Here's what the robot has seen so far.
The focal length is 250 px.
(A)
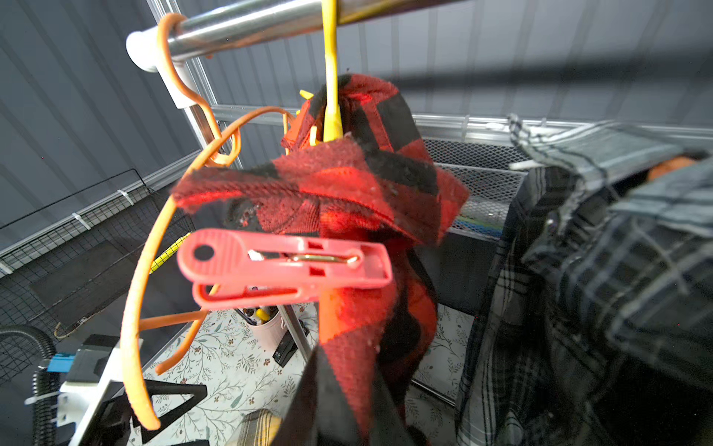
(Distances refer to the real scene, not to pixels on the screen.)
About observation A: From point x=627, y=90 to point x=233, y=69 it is 0.69 meters.
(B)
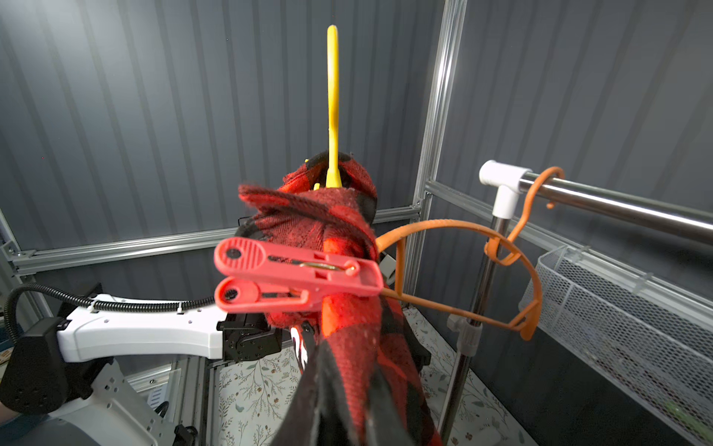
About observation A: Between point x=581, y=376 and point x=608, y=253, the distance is 0.09 meters.
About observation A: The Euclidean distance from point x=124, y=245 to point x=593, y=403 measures 0.79 meters.
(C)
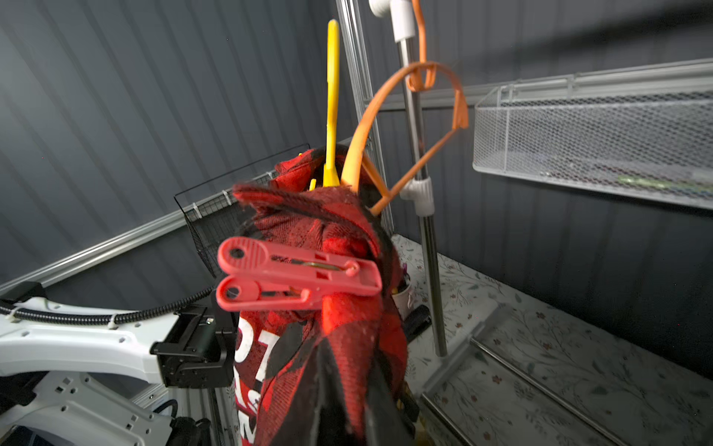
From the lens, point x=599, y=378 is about 0.45 meters away.
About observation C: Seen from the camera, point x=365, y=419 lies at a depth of 0.06 meters.
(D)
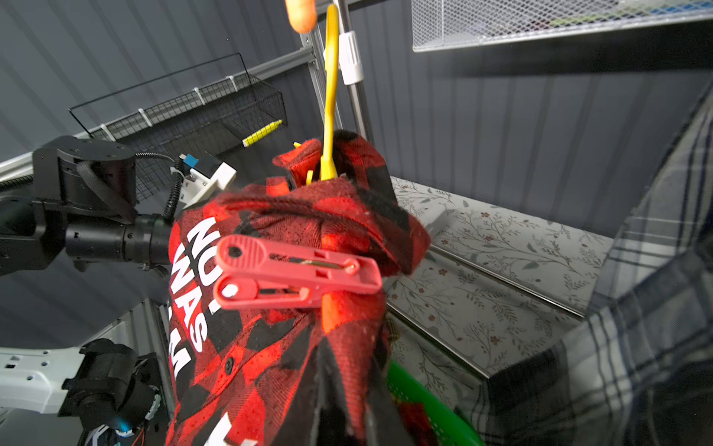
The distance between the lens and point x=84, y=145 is 0.25 meters.
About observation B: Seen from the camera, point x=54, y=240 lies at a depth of 0.53 meters.
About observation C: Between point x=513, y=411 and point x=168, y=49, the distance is 0.95 meters.
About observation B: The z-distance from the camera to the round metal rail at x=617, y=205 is 0.21 meters.
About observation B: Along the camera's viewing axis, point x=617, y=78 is 0.41 meters out.
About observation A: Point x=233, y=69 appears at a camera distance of 0.60 meters.
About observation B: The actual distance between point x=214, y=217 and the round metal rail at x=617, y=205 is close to 0.71 meters.
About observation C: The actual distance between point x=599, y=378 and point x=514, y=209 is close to 0.32 meters.
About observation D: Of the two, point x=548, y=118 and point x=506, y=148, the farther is point x=506, y=148.
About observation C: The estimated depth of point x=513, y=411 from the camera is 0.44 meters.
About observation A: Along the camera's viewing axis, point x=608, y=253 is 0.10 meters out.
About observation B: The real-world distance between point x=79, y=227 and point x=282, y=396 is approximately 0.61 meters.
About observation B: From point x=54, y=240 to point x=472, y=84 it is 1.04 meters.
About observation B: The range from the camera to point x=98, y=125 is 0.50 meters.
